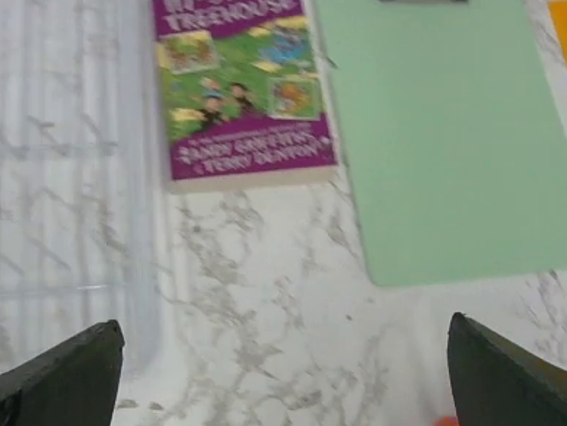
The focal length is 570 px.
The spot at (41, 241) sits 42.1 cm from the camera.
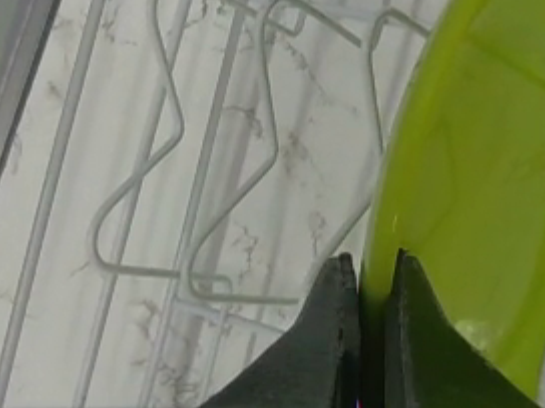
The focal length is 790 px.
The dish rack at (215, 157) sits 29.9 cm from the camera.
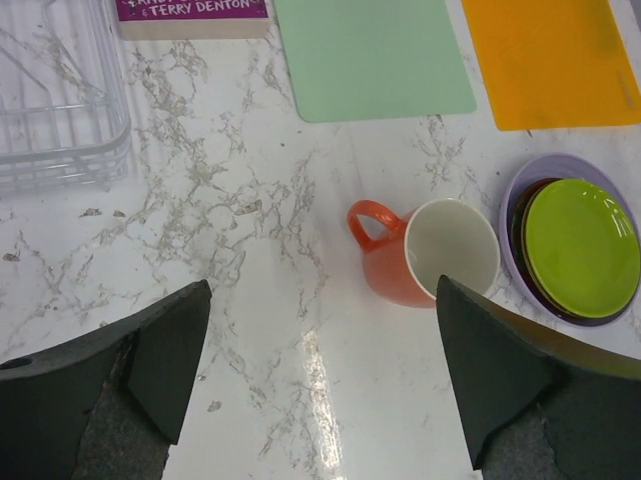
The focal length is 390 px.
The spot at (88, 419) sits 7.4 cm from the camera.
